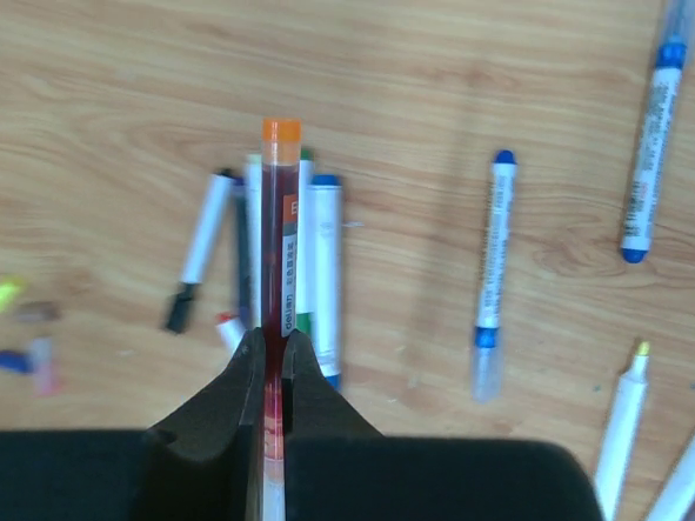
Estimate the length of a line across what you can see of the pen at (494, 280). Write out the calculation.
Real span ~ 13.7 cm
Opposite edges: (483, 402), (507, 151)
Apparent span = sqrt((507 - 483)**2 + (402 - 151)**2) = 252 px
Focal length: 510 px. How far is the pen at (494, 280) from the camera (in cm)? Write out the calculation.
Distance from the camera = focal length * real span / apparent span = 510 * 13.7 / 252 = 27.7 cm
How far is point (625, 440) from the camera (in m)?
0.265
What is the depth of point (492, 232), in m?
0.263
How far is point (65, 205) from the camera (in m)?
0.327
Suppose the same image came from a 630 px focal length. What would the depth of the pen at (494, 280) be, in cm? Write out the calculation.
Distance from the camera = focal length * real span / apparent span = 630 * 13.7 / 252 = 34.2 cm
